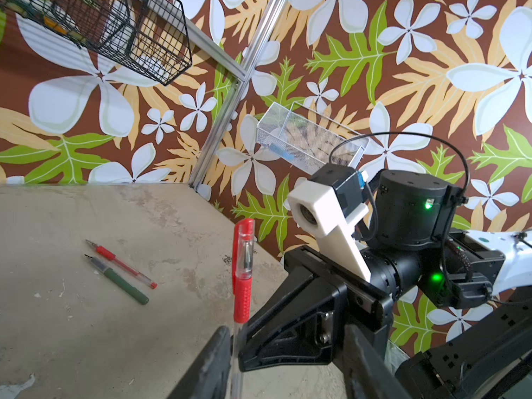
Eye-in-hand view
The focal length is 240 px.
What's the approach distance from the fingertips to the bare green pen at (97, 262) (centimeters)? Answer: 23.3 cm
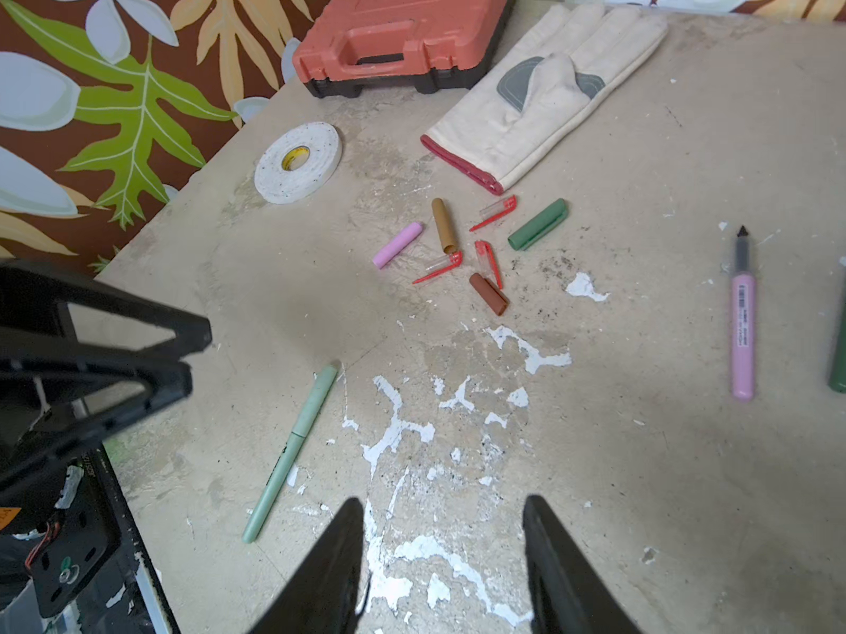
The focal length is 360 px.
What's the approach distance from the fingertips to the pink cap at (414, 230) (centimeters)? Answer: 28.2 cm
